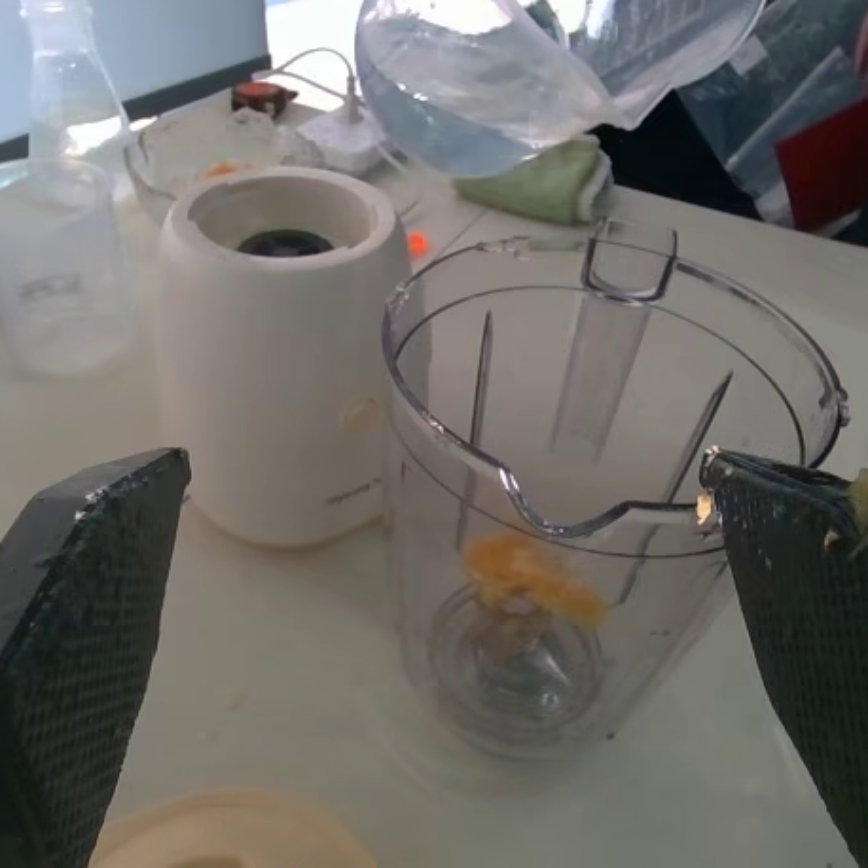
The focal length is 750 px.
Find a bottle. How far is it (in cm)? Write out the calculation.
Position in the image: (80, 120)
Opposite edges: (31, 92), (113, 87)
Size in pixels = sqrt((113 - 31)^2 + (92 - 87)^2) = 82 px
Real size: about 6.5 cm
Depth = focal length * real size / size in pixels = 750 * 6.5 / 82 = 59.5 cm
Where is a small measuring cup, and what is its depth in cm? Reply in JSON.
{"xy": [71, 307], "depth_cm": 46.5}
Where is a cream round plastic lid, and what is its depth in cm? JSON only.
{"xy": [245, 829], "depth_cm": 25.7}
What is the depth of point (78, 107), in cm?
61.4
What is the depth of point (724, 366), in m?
0.245
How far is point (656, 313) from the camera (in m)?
0.263
